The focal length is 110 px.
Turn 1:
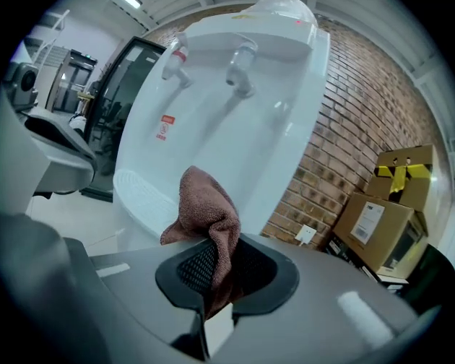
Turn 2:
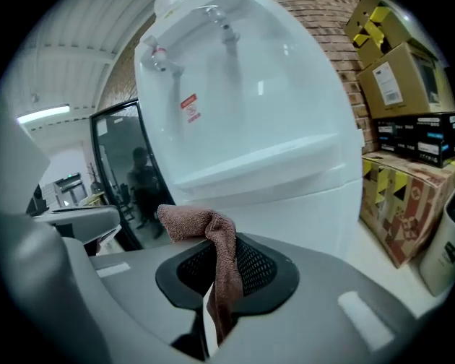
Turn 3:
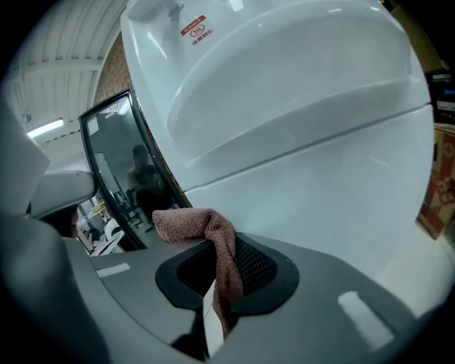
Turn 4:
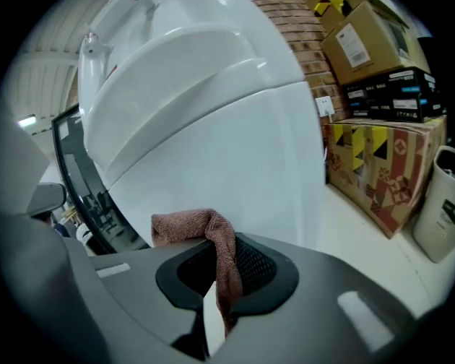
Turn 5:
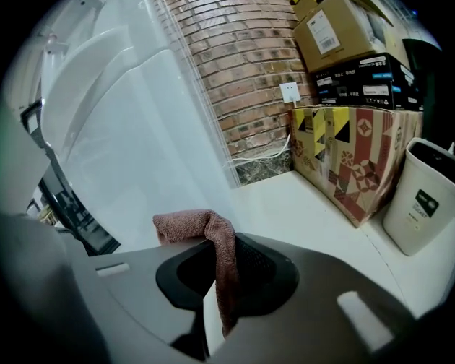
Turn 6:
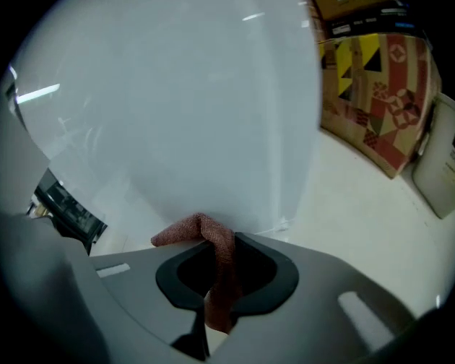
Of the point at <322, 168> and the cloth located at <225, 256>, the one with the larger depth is the point at <322, 168>.
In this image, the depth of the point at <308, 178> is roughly 21.5cm.
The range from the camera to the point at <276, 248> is 7.0cm.
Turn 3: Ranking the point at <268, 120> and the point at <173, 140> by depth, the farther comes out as the point at <173, 140>.
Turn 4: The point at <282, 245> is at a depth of 7.3cm.
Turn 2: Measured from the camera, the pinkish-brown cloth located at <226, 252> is 8.6cm away.
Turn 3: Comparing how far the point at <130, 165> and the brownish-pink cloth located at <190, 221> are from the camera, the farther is the point at <130, 165>.
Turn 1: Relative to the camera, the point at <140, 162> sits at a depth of 18.1cm.
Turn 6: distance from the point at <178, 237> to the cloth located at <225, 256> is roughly 4.7cm
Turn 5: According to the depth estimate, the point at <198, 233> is 8.9cm from the camera.
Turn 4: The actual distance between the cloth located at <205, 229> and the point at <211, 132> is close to 7.9cm.
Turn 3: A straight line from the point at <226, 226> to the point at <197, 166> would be 5.7cm long.
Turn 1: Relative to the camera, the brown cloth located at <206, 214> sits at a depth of 9.2cm.
